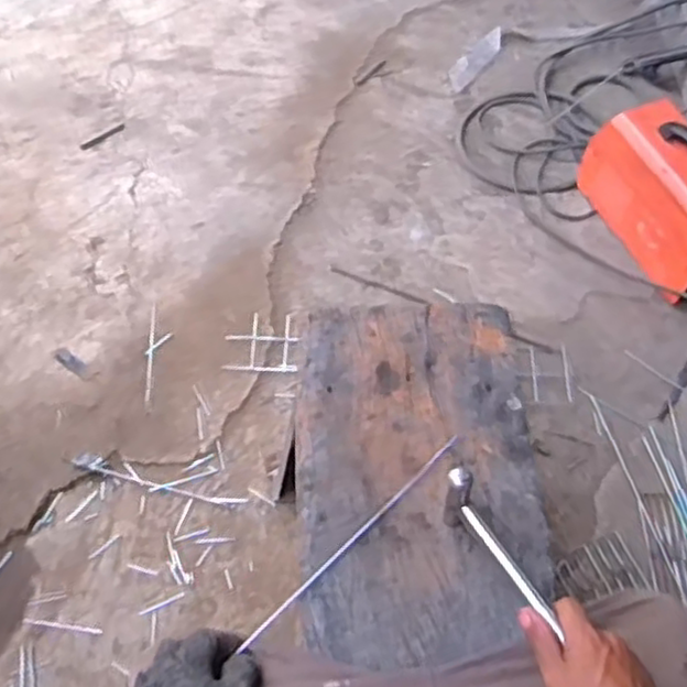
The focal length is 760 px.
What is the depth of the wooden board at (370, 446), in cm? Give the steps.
Edges: (431, 304), (428, 666)
True span: about 38.6 cm
Span in pixels = sqrt((431 - 428)^2 + (666 - 304)^2) = 362 px
Depth = focal length * true span / span in pixels = 760 * 38.6 / 362 = 81.0 cm
